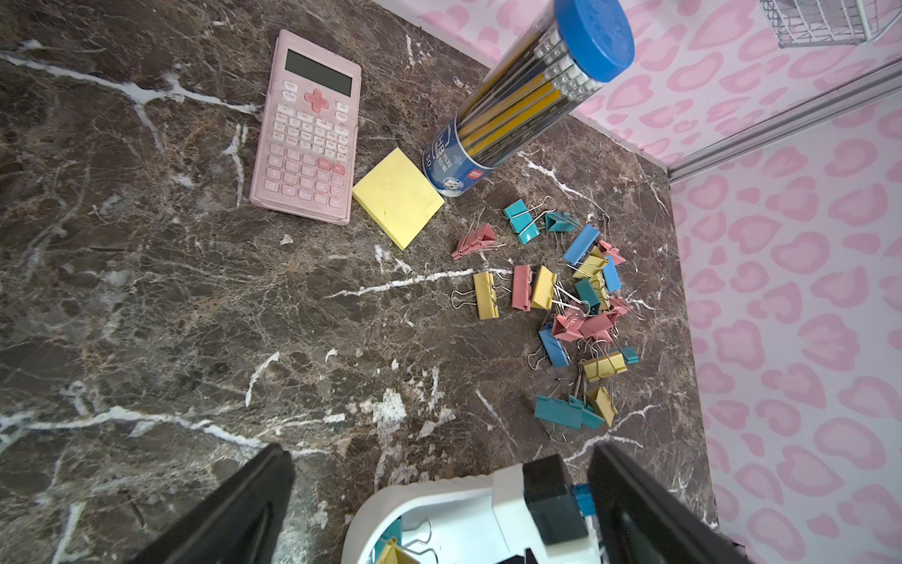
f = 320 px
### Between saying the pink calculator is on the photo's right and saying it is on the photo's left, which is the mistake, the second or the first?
the first

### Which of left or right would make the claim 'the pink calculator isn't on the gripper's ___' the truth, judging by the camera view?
right

